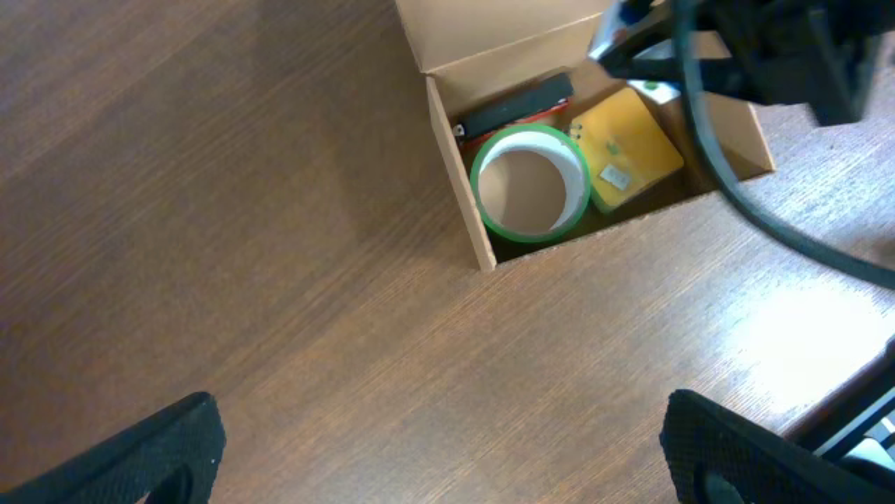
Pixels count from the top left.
From the wrist camera's view, which side of the yellow notepad faces toward the gripper: left or right?
Answer: left
To turn away from the yellow notepad, should the wrist camera pan right or left?
Answer: left
Suppose a hand presses on the camera-view right side of the green tape roll and shoves it sideways; will the green tape roll go toward the gripper or away from the gripper?
Answer: toward the gripper
